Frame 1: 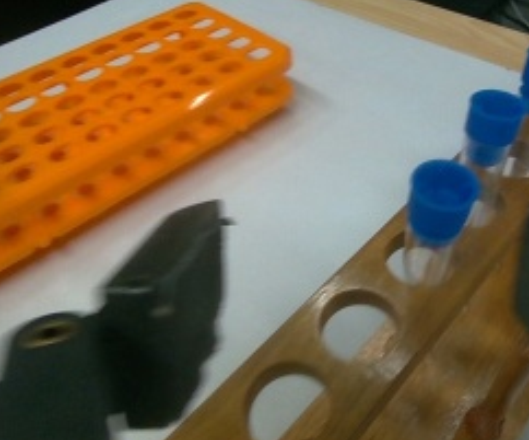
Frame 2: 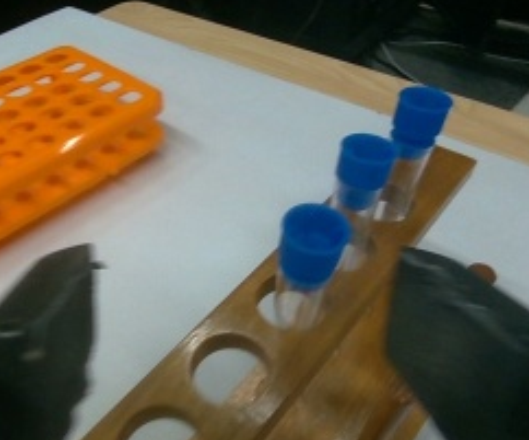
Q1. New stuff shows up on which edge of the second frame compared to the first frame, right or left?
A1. Right.

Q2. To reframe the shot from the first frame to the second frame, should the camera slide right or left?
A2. Right.

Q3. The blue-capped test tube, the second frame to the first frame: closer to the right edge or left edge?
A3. Right edge.

